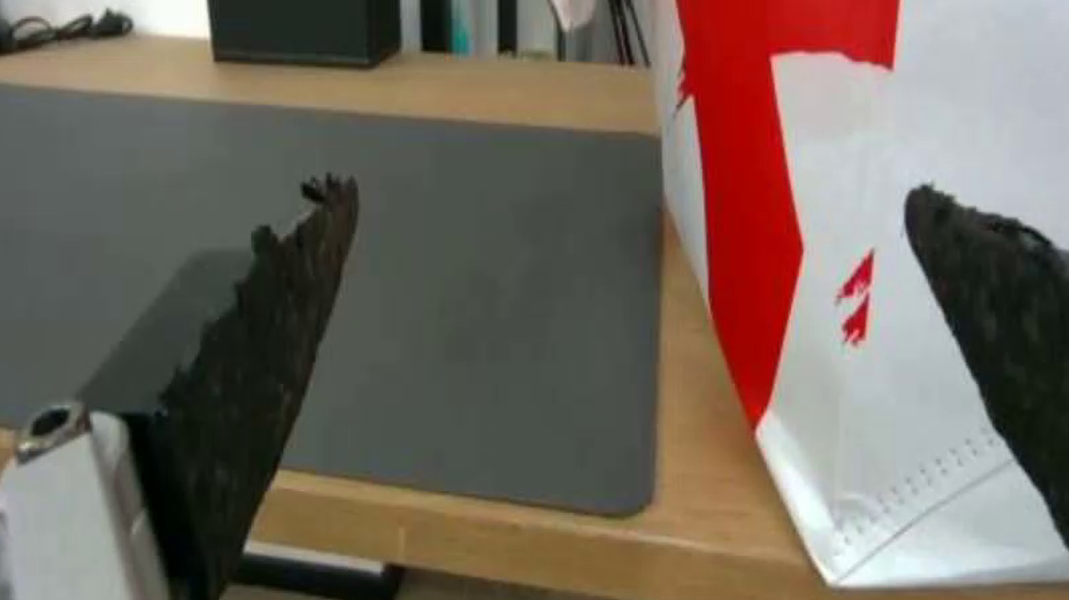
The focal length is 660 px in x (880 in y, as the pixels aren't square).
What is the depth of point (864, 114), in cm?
20.2
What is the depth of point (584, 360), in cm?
34.6
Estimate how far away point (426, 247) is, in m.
0.428
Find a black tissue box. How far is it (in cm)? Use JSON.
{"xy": [285, 8], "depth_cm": 79.2}
